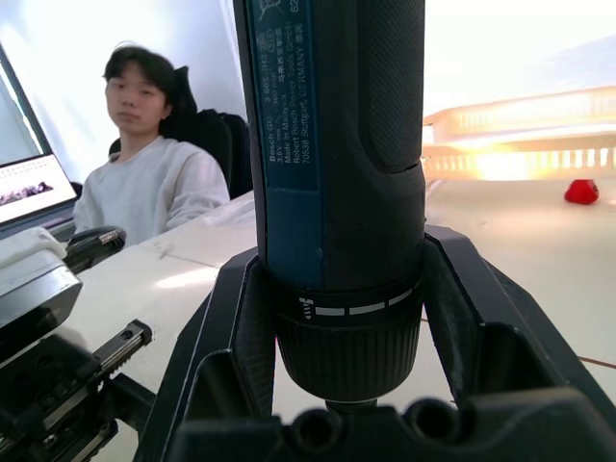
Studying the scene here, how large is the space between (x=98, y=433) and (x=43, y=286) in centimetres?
7.9

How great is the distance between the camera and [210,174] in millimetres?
979

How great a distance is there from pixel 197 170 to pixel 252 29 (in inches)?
36.98

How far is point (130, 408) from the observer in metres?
0.160

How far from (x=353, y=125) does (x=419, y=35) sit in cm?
2.1

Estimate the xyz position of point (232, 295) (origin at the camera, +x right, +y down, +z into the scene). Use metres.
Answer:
(-0.015, 0.013, 0.073)

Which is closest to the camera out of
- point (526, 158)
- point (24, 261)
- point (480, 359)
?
point (480, 359)

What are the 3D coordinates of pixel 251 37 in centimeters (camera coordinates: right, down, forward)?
(-1.0, -3.4, 6.5)

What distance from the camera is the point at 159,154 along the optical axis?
95.6cm

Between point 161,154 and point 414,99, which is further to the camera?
point 161,154

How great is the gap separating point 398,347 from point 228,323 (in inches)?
1.68

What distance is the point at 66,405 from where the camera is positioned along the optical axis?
142 mm

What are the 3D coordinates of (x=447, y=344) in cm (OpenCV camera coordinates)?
(2.7, 2.2, 7.2)

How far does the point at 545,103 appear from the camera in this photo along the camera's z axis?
499 mm

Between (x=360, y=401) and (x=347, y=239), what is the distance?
0.149ft

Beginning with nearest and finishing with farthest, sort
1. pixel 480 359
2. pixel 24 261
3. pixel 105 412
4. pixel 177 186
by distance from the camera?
1. pixel 480 359
2. pixel 24 261
3. pixel 105 412
4. pixel 177 186

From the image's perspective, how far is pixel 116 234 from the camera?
168mm

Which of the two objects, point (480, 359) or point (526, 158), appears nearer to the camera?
point (480, 359)

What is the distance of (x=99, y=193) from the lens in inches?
39.83

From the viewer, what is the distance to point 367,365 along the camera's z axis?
85mm

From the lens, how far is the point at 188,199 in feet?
3.079

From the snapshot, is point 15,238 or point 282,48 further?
point 15,238

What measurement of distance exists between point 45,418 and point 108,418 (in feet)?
0.098
